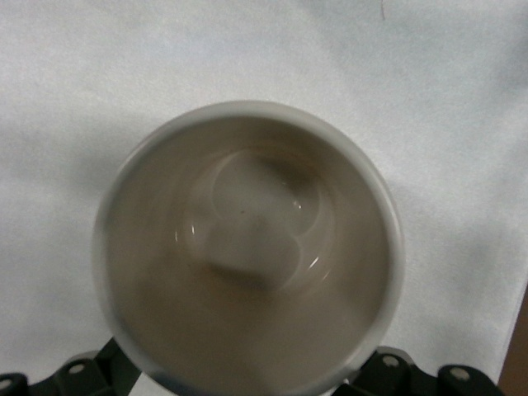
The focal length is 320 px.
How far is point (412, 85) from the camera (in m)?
0.172
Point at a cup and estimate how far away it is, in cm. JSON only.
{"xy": [248, 245], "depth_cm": 17.1}
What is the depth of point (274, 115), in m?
0.148
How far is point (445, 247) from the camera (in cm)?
17.4
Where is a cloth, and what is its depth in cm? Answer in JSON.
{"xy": [422, 80], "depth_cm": 17.2}
